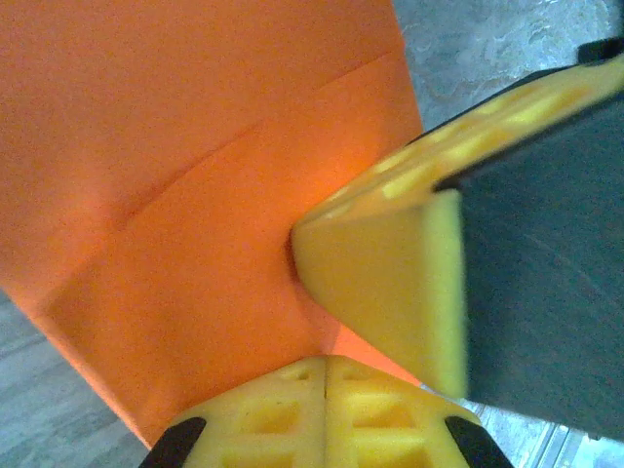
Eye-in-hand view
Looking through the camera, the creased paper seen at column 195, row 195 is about 2.7 in away.
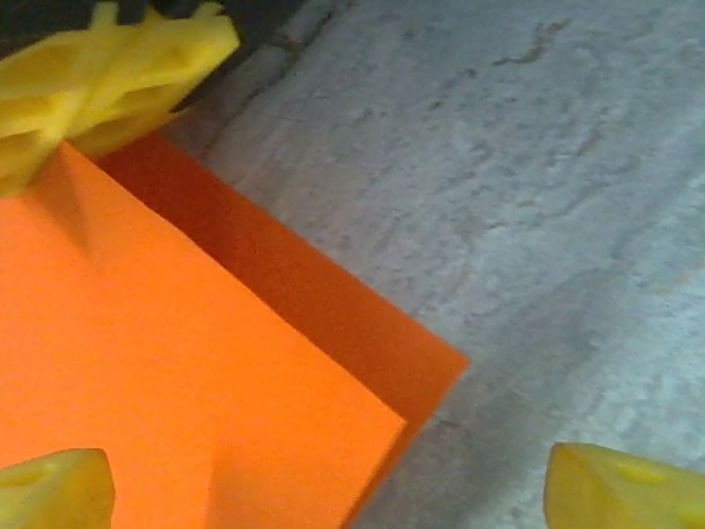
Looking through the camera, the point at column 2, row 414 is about 4.7 in away.
